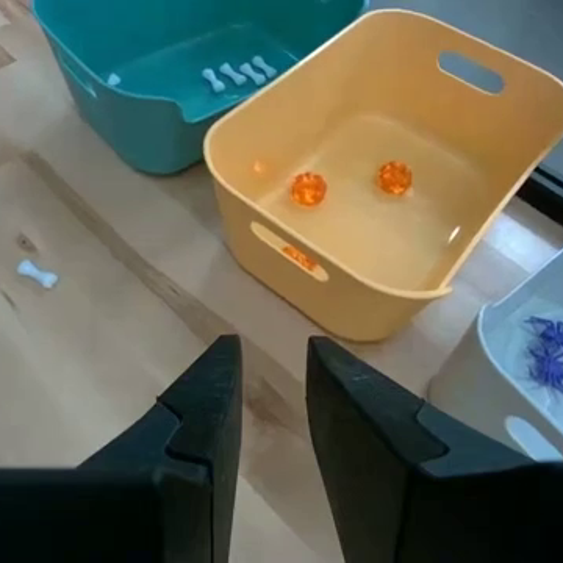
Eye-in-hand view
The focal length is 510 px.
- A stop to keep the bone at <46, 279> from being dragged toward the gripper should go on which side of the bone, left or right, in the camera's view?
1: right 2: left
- 1
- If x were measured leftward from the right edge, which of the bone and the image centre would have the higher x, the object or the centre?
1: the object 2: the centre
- 1
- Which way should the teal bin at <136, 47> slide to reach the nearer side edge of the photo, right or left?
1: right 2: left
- 2
